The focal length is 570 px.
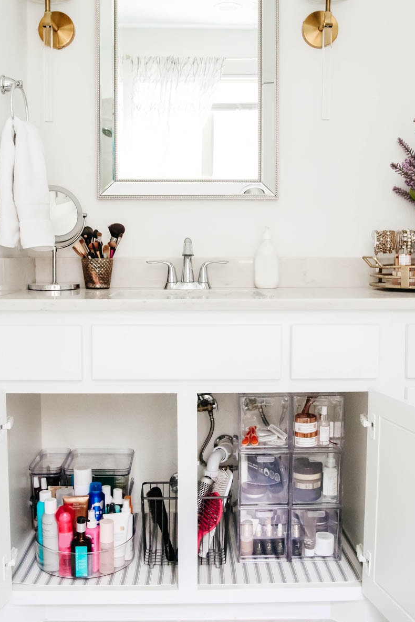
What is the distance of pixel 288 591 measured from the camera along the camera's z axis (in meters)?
1.68

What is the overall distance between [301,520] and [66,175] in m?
1.45

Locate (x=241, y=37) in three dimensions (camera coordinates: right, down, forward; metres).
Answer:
(0.12, -0.99, 2.04)

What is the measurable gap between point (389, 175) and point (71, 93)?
1211mm

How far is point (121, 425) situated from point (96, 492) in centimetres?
37

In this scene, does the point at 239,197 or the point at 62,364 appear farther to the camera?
the point at 239,197

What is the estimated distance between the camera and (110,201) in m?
2.09

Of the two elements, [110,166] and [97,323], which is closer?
[97,323]

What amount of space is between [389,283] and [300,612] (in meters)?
1.06

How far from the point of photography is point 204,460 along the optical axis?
2.14 m

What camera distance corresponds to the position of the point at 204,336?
158 centimetres

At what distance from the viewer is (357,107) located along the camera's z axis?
2.09 metres

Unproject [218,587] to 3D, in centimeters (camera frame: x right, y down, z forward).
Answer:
(3, 81, 168)

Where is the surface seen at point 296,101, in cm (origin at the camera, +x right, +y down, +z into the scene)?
(33, -78, 208)

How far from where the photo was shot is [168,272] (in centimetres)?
203

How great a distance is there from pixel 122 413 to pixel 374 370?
98 cm

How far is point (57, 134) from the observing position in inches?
81.4

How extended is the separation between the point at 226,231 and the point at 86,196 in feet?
1.74

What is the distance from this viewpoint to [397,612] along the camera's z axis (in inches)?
56.8

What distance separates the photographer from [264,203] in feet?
6.91

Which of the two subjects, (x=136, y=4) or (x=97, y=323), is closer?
(x=97, y=323)
